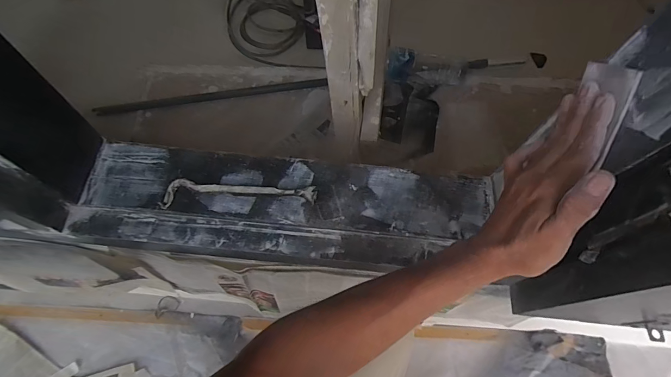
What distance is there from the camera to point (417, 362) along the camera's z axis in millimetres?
764

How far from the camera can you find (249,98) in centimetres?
101.2

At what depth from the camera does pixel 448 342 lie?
2.579ft

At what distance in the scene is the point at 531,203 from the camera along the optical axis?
0.939 ft

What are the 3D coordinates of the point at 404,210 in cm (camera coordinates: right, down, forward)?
(9.0, 2.8, 44.5)

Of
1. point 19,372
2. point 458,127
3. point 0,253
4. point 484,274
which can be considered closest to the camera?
point 484,274

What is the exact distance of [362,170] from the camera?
1.530ft

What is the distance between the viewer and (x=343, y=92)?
23.64 inches

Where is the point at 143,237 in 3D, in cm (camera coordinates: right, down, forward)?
(-23.2, 6.0, 41.8)

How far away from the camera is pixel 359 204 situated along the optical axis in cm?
44.5

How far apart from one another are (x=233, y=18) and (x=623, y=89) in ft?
3.719

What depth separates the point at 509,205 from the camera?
0.304 meters

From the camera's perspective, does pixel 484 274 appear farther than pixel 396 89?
No

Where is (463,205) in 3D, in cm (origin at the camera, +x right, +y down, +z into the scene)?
(16.8, 2.2, 45.1)

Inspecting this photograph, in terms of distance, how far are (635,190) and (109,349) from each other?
938mm

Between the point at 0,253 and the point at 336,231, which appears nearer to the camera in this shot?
the point at 336,231

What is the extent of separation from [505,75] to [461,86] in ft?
0.507

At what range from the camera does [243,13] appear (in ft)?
3.751

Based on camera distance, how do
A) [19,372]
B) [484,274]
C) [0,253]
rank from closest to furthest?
[484,274] → [0,253] → [19,372]

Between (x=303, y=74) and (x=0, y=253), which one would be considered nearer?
(x=0, y=253)

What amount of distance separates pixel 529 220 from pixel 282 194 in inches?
10.81

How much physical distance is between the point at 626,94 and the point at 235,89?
3.100ft

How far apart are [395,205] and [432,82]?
0.737 metres
